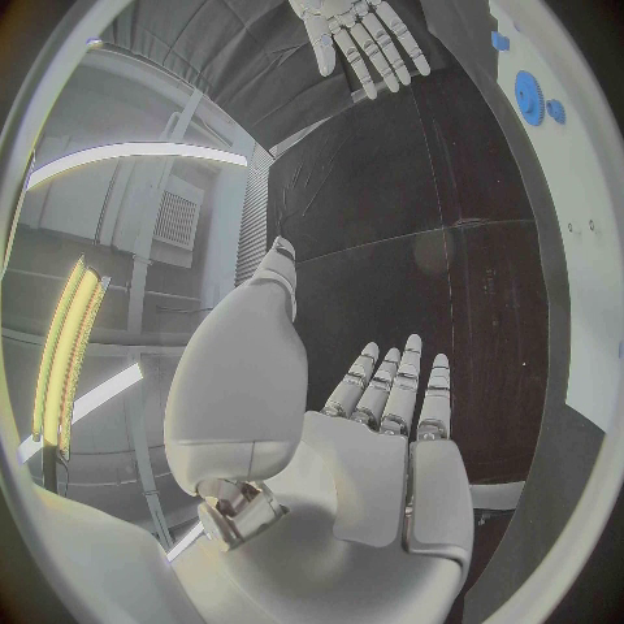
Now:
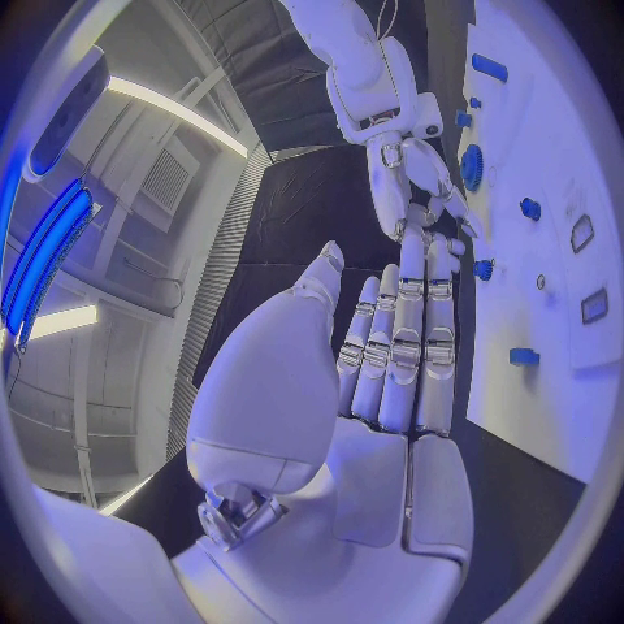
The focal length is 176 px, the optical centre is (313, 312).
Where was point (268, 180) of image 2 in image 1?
[275, 178]
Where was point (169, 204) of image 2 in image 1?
[185, 240]
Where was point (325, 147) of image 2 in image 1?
[325, 120]
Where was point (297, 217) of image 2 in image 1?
[315, 204]
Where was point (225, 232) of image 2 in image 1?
[246, 246]
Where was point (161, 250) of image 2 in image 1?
[189, 286]
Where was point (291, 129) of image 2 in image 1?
[284, 117]
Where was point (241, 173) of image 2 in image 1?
[246, 183]
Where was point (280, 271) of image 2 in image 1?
[311, 266]
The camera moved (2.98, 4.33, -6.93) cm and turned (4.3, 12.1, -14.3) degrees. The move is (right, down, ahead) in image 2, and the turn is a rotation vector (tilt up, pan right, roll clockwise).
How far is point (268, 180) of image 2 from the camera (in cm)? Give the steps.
In image 1: (275, 178)
Lens distortion: too large to triangulate
Depth ≈ 126.6 cm
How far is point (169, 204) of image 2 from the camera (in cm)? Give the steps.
In image 1: (185, 240)
Lens distortion: too large to triangulate
Depth ≈ 123.7 cm
